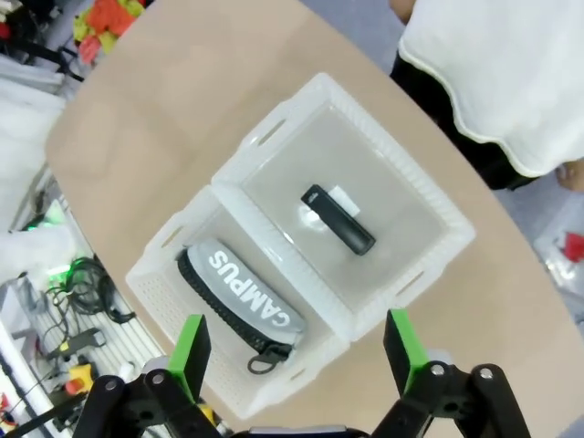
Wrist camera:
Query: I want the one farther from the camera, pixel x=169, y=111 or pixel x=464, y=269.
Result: pixel x=169, y=111
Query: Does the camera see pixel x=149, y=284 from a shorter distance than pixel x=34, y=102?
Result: yes
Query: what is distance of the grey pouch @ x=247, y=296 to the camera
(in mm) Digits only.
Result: 464
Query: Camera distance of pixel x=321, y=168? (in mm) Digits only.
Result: 478
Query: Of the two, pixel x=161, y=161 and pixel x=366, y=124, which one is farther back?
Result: pixel x=161, y=161
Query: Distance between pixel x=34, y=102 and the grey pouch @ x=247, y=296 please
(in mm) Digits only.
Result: 1740
